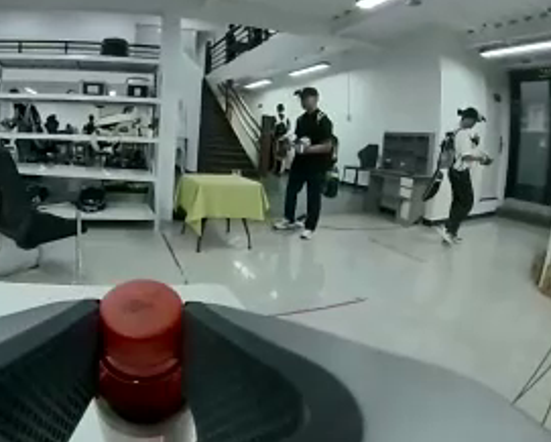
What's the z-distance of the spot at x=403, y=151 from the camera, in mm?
4994
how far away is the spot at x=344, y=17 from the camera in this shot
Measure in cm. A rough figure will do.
402
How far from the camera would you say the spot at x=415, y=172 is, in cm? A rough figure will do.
486
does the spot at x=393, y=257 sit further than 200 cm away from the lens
yes
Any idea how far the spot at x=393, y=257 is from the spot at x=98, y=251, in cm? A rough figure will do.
292
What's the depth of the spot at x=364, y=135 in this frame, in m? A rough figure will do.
5.47
